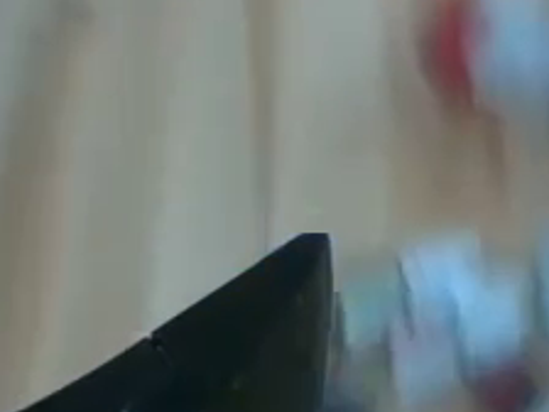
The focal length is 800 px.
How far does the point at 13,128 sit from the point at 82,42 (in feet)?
0.157

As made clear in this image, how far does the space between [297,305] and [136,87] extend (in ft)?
0.914

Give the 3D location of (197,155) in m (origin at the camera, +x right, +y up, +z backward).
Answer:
(-0.028, 0.020, -0.324)

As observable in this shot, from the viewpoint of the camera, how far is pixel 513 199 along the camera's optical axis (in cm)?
26.3

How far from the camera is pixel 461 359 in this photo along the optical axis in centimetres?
23.6

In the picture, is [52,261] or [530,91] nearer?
[530,91]

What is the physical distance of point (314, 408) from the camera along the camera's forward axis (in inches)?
3.93

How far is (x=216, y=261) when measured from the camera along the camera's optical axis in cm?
29.9

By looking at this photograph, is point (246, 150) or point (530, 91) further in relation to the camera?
point (246, 150)

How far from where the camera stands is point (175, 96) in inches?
13.50

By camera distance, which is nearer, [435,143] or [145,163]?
[435,143]

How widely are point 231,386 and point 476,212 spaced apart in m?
0.209

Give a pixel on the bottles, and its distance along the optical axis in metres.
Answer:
[491,344], 0.235 metres

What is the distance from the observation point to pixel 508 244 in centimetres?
25.7

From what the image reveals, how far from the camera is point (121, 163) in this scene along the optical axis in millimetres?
337

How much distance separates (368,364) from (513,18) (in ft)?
0.466

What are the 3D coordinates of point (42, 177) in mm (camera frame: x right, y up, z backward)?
(-91, 12, -349)

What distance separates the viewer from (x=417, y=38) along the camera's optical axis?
308 mm
